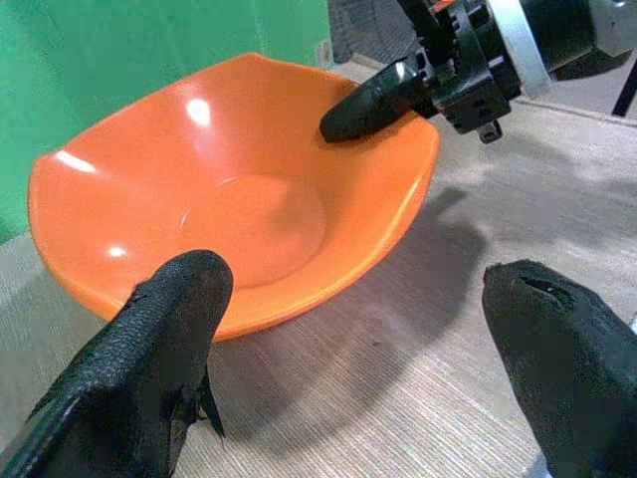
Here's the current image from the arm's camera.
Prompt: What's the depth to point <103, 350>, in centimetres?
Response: 6.2 centimeters

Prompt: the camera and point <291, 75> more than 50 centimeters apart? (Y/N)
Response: N

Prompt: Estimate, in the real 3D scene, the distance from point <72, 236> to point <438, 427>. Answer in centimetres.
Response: 19.9 centimeters

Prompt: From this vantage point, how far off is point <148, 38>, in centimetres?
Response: 29.1 centimeters

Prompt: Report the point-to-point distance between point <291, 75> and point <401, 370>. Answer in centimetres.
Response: 20.0 centimeters

